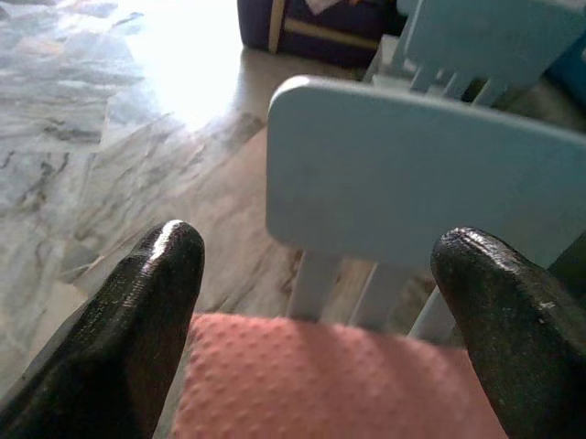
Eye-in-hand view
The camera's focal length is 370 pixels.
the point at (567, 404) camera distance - 6.0 centimetres
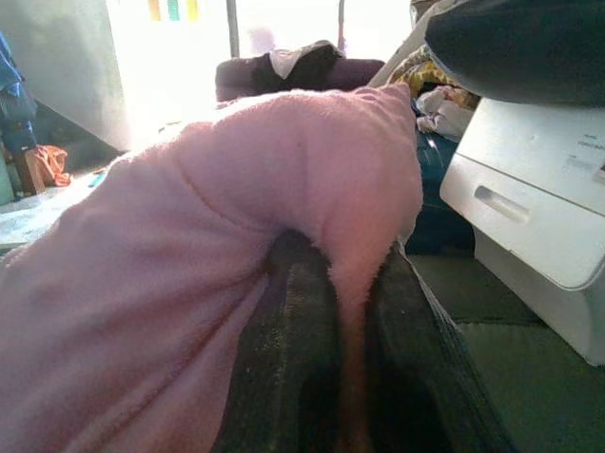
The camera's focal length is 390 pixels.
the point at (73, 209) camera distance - 10.6 centimetres
